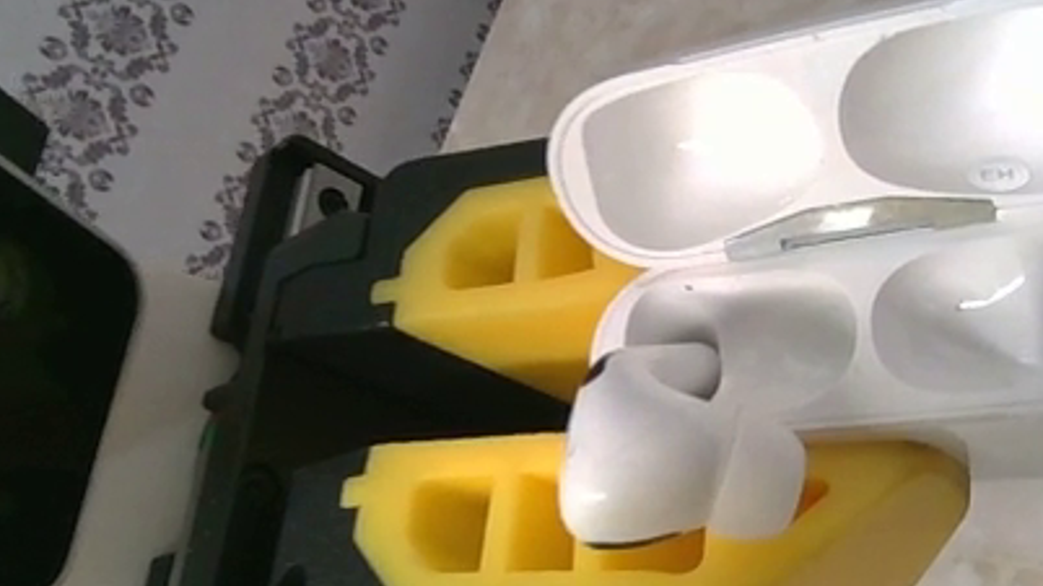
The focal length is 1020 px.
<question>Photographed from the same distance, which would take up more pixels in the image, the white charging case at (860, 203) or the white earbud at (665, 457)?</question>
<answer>The white charging case.</answer>
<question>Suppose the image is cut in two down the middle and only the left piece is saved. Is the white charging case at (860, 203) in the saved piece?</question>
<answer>No.</answer>
